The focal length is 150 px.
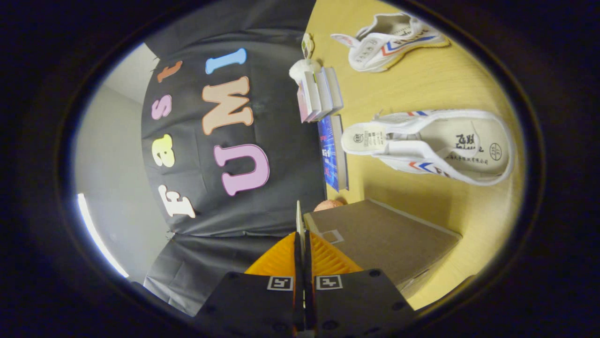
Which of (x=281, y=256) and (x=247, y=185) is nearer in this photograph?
(x=281, y=256)

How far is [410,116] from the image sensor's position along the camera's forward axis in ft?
0.382

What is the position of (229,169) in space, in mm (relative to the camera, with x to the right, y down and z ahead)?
(-440, -35, 846)

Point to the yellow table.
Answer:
[421,89]

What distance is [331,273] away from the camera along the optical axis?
7.6 cm

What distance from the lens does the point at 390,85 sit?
0.188 m

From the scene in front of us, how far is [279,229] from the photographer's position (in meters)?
0.948

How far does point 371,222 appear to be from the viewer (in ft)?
0.752

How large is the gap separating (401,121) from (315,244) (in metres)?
0.157

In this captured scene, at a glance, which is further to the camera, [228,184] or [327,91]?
[228,184]

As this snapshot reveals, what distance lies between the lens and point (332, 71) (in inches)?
14.78

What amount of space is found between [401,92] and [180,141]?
1.131m

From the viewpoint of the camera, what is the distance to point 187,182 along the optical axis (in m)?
0.828

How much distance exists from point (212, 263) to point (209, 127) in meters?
0.952

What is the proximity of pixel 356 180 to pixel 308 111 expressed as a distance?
0.287 m

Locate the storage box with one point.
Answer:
(379, 239)

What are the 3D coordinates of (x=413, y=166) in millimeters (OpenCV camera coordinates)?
(122, -11, 139)

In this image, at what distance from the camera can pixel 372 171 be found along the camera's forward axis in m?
0.339

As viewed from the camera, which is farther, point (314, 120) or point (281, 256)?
point (314, 120)
